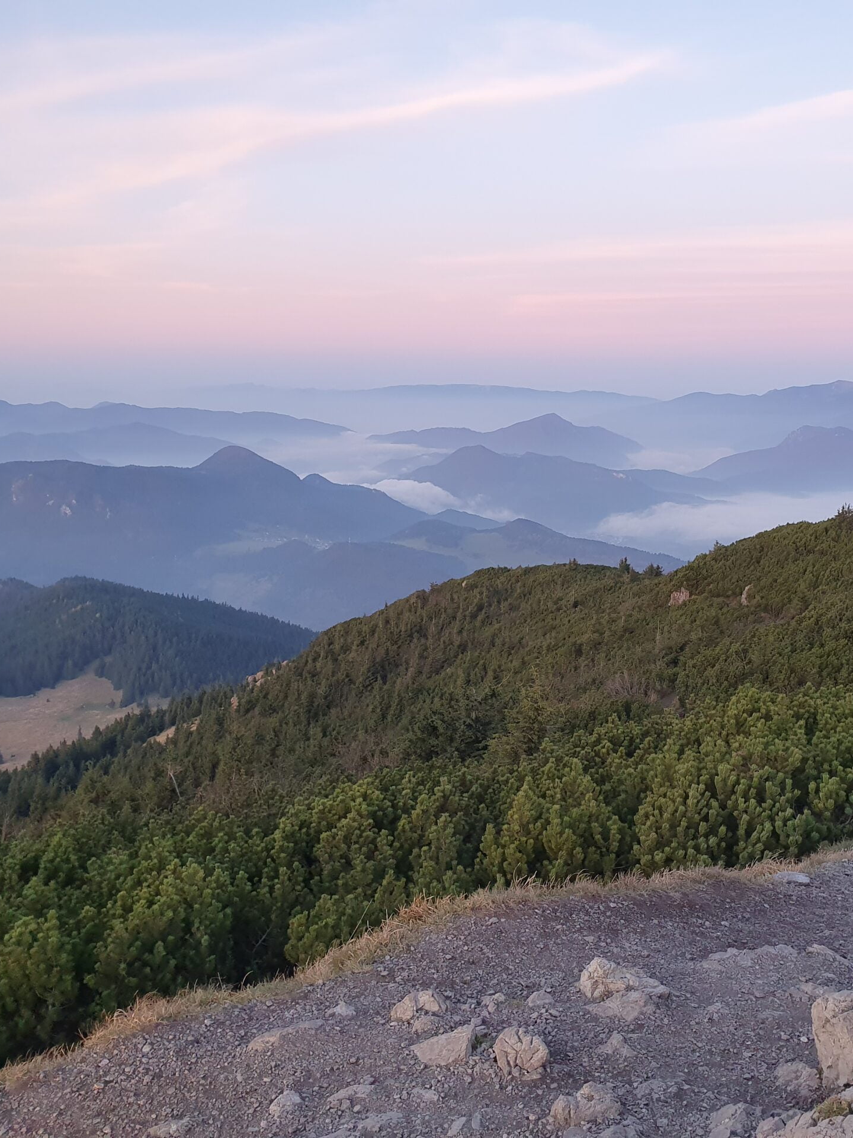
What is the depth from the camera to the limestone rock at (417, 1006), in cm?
543.4
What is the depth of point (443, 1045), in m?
4.945
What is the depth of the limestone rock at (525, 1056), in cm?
476.6
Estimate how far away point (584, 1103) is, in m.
4.344
